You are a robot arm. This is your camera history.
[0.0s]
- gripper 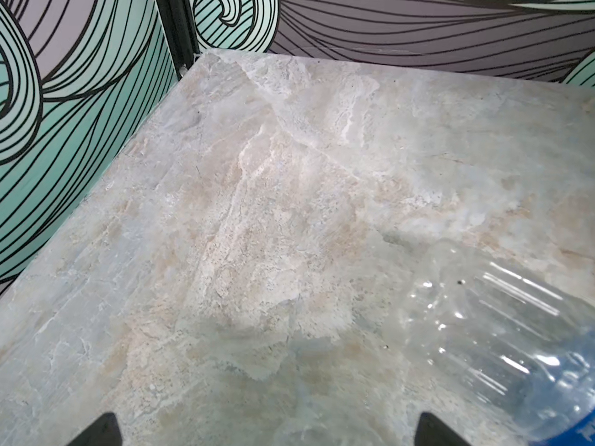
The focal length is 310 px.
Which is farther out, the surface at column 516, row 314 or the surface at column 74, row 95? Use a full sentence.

Depth comparison of the surface at column 516, row 314 and the surface at column 74, row 95: the farther is the surface at column 74, row 95.

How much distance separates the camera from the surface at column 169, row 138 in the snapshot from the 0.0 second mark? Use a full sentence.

The surface at column 169, row 138 in the snapshot from the 0.0 second mark sits 29.6 cm from the camera.

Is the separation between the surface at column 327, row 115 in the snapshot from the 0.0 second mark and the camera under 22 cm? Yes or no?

No.

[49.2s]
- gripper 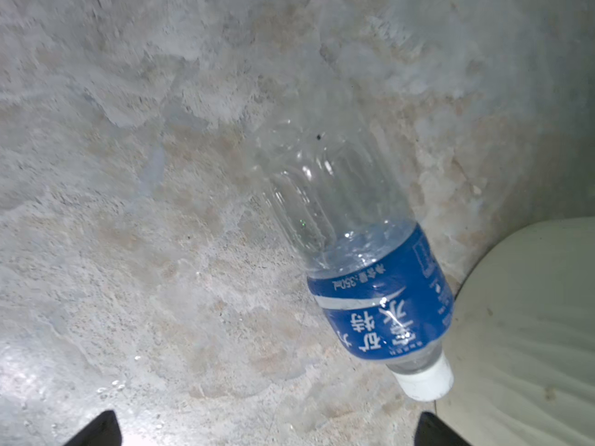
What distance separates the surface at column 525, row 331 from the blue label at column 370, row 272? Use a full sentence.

As the crow flies, the surface at column 525, row 331 to the blue label at column 370, row 272 is 10.7 cm.

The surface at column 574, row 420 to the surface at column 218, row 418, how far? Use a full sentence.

The Euclidean distance from the surface at column 574, row 420 to the surface at column 218, row 418 measures 17.5 cm.

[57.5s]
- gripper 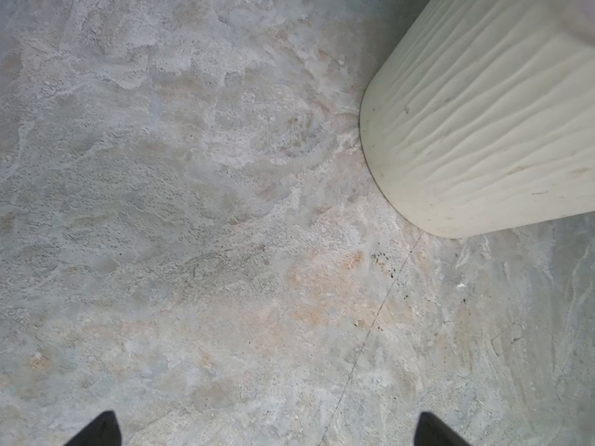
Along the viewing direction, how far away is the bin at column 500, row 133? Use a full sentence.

The range from the camera to the bin at column 500, row 133 is 23.7 cm.

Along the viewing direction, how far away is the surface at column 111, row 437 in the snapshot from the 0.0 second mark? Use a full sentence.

Looking through the camera, the surface at column 111, row 437 in the snapshot from the 0.0 second mark is about 7.7 cm away.

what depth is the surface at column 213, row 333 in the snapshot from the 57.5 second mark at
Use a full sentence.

The camera's distance to the surface at column 213, row 333 in the snapshot from the 57.5 second mark comes out to 24.5 cm.

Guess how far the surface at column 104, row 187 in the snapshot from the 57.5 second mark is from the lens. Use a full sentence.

In camera coordinates, the surface at column 104, row 187 in the snapshot from the 57.5 second mark has a depth of 24.0 cm.

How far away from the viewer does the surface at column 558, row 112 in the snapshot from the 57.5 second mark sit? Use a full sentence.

Relative to the camera, the surface at column 558, row 112 in the snapshot from the 57.5 second mark sits at a depth of 20.8 cm.

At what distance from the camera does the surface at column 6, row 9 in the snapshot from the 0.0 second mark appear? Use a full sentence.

From the lens, the surface at column 6, row 9 in the snapshot from the 0.0 second mark is about 22.2 cm away.

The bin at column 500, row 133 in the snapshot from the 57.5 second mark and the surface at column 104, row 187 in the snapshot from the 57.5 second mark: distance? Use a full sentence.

Between the bin at column 500, row 133 in the snapshot from the 57.5 second mark and the surface at column 104, row 187 in the snapshot from the 57.5 second mark, the distance is 30.2 cm.

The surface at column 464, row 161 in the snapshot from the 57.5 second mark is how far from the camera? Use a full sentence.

Looking through the camera, the surface at column 464, row 161 in the snapshot from the 57.5 second mark is about 26.7 cm away.

